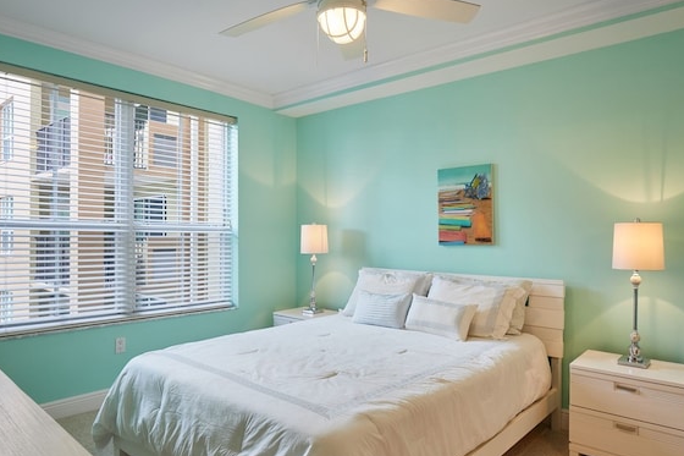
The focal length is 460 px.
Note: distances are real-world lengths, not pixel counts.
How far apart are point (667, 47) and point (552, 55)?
25.4 inches

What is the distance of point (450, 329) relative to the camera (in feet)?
9.47

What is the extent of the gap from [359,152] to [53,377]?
9.87 feet

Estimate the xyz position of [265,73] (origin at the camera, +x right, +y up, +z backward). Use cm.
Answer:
(-65, 132, -394)

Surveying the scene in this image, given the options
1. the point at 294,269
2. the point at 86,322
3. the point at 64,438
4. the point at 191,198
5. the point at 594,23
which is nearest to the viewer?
the point at 64,438

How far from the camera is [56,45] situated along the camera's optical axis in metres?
3.20

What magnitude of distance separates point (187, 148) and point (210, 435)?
284cm

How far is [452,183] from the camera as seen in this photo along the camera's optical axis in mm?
3644

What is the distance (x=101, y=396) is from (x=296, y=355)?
6.19ft

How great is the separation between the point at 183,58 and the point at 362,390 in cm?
292

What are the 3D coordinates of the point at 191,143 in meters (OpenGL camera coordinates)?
(-1.34, 0.75, -4.09)

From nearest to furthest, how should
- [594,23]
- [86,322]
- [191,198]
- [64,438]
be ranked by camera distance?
[64,438] → [594,23] → [86,322] → [191,198]

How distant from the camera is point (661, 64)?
2771 mm

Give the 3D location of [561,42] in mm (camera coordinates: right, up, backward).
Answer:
(1392, 1178, -2906)

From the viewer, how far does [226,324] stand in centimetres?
423

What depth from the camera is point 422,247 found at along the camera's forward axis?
152 inches

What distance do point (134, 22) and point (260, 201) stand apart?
6.40 ft

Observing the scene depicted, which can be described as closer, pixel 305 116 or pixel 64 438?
pixel 64 438

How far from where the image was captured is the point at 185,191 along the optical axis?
4055 mm

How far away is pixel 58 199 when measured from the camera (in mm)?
3290

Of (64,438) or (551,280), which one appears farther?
(551,280)

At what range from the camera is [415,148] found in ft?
12.8

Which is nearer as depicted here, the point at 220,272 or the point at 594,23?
the point at 594,23
